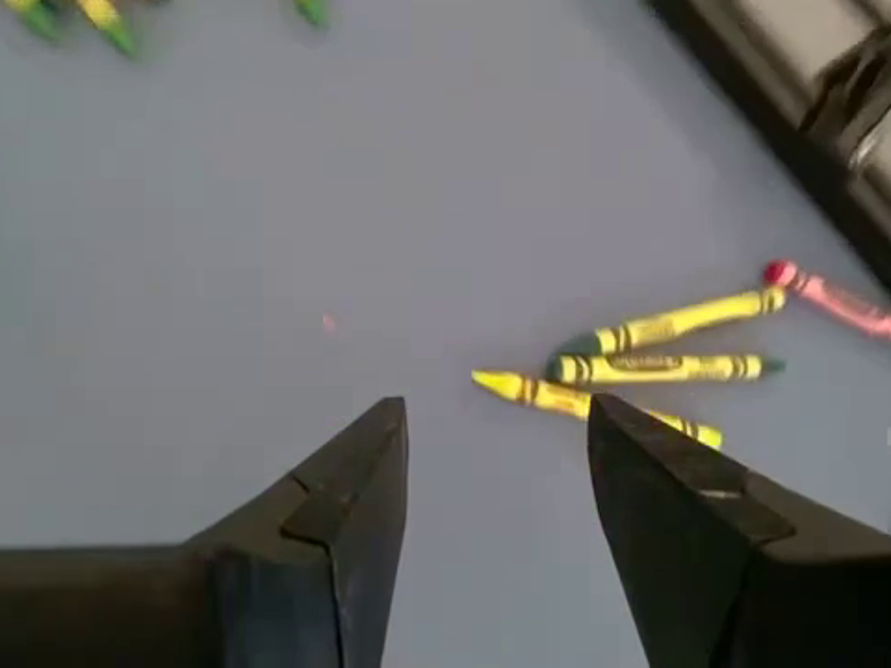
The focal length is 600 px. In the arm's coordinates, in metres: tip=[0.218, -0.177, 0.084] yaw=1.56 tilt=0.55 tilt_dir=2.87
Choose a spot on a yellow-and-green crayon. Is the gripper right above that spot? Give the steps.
Yellow-and-green crayon: at (658, 327)
Where the gripper would land: (427, 433)
Error right in the picture ≈ 0.081 m
Error up in the picture ≈ 0.038 m
Picture right, in the arm's axes = (cos(yaw), sin(yaw)) = (cos(1.56), sin(1.56)) = (0.011, 1.000)
Picture up, in the arm's axes = (-sin(yaw), cos(yaw)) = (-1.000, 0.011)
Move = error right · picture right + error up · picture up = 0.081 · (0.011, 1.000) + 0.038 · (-1.000, 0.011) = (-0.037, 0.081) m
New position = tip + move = (0.218, -0.177) + (-0.037, 0.081) = (0.181, -0.096) m
Distance to move = √((-0.037)² + 0.081²) = 0.089 m
Lined up (within 0.02 m)? 0.089 ≥ 0.02, so no
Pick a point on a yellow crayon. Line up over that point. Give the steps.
Yellow crayon: at (580, 370)
Where the gripper would land: (427, 433)
Error right in the picture ≈ 0.052 m
Error up in the picture ≈ 0.022 m
Picture right, in the arm's axes = (cos(yaw), sin(yaw)) = (cos(1.56), sin(1.56)) = (0.011, 1.000)
Picture up, in the arm's axes = (-sin(yaw), cos(yaw)) = (-1.000, 0.011)
Move = error right · picture right + error up · picture up = 0.052 · (0.011, 1.000) + 0.022 · (-1.000, 0.011) = (-0.021, 0.052) m
New position = tip + move = (0.218, -0.177) + (-0.021, 0.052) = (0.197, -0.125) m
Distance to move = √((-0.021)² + 0.052²) = 0.056 m
Already lined up (within 0.02 m)? 0.056 ≥ 0.02, so no
